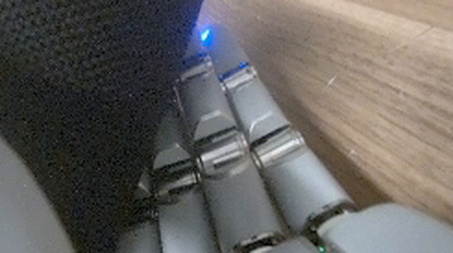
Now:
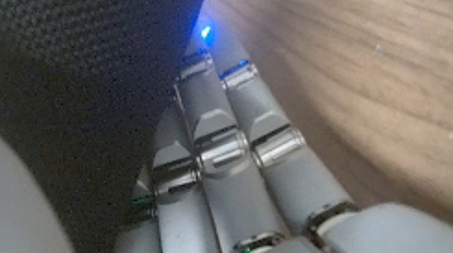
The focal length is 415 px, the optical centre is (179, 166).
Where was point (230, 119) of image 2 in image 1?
on the gripper
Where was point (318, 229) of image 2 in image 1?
on the gripper
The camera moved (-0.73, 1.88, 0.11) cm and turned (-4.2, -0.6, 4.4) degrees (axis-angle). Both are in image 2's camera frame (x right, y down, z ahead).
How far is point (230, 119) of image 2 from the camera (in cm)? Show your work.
Same point in image 1: it moves with the camera, so can't triangulate
Depth by eye ~ 11.3 cm
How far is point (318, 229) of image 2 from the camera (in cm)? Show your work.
Same point in image 1: it moves with the camera, so can't triangulate
Depth by eye ~ 8.1 cm
